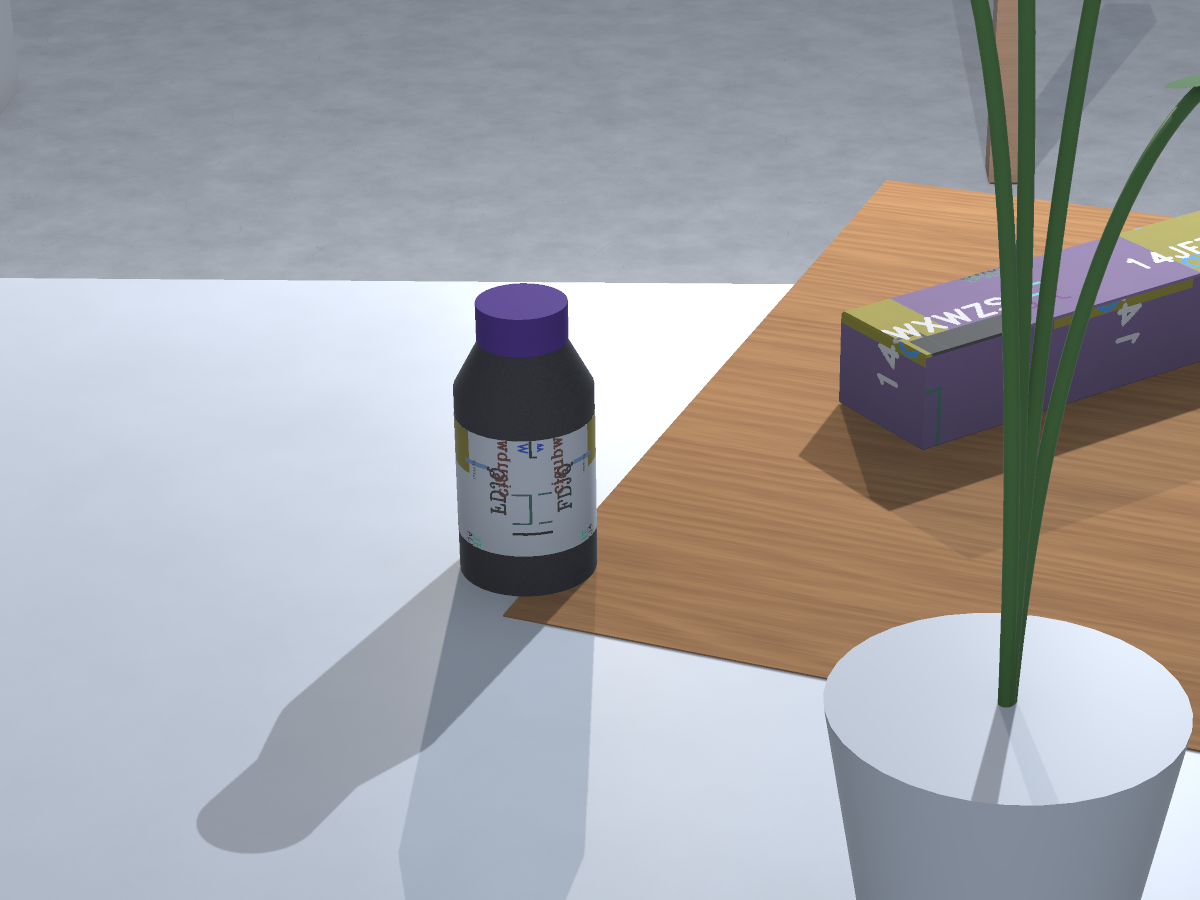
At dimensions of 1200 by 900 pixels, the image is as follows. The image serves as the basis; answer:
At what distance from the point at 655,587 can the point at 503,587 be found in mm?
50

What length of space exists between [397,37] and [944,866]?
3291 mm

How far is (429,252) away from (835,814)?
2.388 m

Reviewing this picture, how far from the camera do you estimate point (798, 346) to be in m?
1.081

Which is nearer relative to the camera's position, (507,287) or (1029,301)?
(1029,301)

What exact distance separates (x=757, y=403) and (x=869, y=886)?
369 mm

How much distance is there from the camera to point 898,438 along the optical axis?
1.006 m

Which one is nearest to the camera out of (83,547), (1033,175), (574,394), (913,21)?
(1033,175)

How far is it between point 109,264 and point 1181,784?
2450mm

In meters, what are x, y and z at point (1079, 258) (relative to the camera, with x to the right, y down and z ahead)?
(0.185, -0.074, 1.060)

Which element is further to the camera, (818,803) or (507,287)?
(507,287)

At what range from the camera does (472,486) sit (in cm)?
89.4

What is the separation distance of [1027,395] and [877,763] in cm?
9.6

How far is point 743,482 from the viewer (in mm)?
976

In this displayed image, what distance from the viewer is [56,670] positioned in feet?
2.843

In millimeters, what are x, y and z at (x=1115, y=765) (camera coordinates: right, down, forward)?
(124, 76, 659)

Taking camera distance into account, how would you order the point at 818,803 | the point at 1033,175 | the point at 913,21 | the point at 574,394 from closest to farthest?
1. the point at 1033,175
2. the point at 818,803
3. the point at 574,394
4. the point at 913,21

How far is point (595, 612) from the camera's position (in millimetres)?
894

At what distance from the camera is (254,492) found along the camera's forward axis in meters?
0.976

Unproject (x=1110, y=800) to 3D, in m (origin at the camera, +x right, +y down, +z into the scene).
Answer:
(0.121, 0.083, 0.649)

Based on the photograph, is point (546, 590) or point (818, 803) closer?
point (818, 803)

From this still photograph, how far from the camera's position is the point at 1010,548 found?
66.3 centimetres

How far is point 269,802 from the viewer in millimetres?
798
